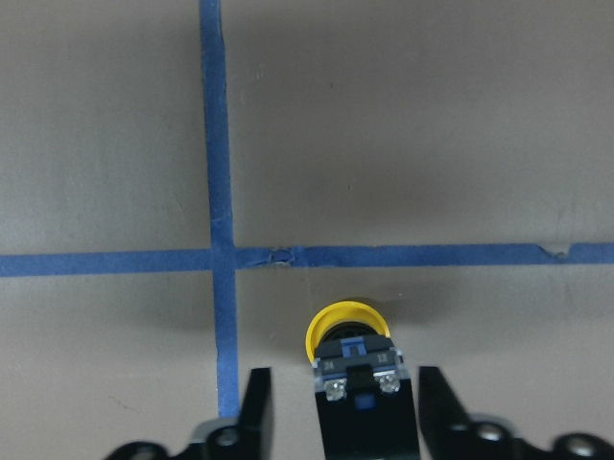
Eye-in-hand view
**Question:** Quick one: depth of the yellow button at (345, 329), in cm? Roughly is fine.
**Answer:** It's about 19 centimeters away.

**Question:** What distance separates pixel (109, 333) from the camera, in cm? Roughly is fine.
**Answer:** Looks like 21 centimeters.

**Question:** Could you estimate how far pixel (487, 310) is from the camera, in cm? Roughly is fine.
**Answer:** It's about 21 centimeters away.

**Question:** Range to pixel (561, 105), in cm? Roughly is fine.
**Answer:** About 20 centimeters from the camera.

